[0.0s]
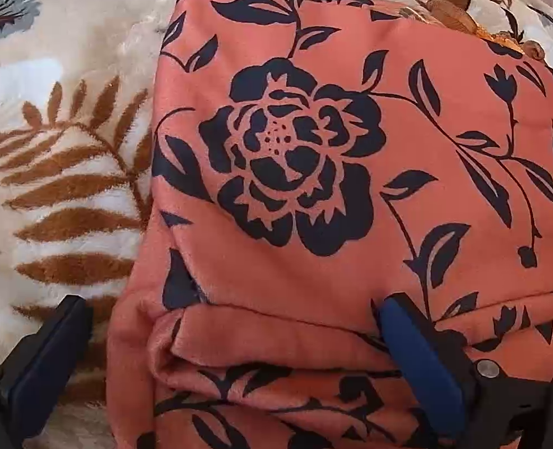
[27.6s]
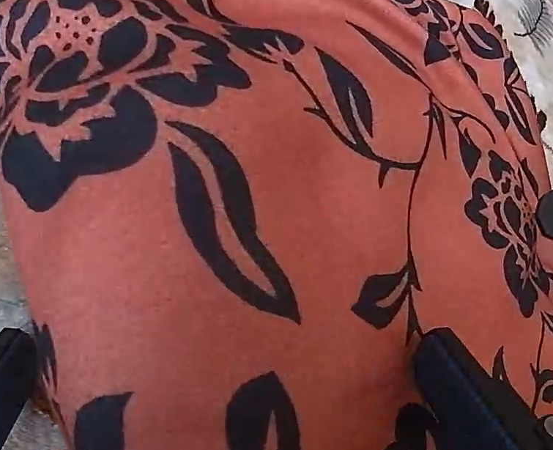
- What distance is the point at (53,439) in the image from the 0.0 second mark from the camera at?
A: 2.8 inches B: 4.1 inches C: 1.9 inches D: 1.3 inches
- A
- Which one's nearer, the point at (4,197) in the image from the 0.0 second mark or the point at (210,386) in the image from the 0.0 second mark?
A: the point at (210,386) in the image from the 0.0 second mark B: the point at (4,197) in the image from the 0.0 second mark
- A
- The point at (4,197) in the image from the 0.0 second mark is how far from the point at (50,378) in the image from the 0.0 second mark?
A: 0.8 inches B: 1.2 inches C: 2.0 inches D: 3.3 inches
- D
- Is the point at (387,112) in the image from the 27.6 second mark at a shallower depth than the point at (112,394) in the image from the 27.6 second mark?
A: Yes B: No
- B
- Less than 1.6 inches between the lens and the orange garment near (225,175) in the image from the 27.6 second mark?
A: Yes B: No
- B
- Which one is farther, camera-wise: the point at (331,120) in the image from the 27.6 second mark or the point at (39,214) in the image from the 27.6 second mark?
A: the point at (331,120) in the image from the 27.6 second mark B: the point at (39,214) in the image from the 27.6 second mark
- A
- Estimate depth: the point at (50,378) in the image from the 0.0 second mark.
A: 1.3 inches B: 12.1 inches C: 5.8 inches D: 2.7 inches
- D
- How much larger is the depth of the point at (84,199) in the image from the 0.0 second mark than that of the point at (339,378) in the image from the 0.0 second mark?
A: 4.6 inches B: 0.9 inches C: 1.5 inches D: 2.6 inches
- B
